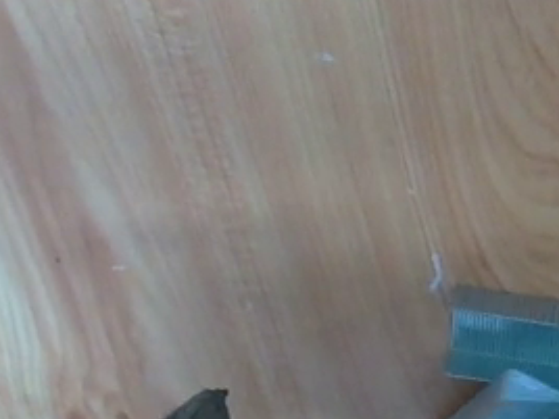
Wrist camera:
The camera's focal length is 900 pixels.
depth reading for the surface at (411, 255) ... 0.143 m
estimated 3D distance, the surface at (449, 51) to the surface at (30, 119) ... 0.072 m
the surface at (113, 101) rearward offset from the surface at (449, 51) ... 0.023 m
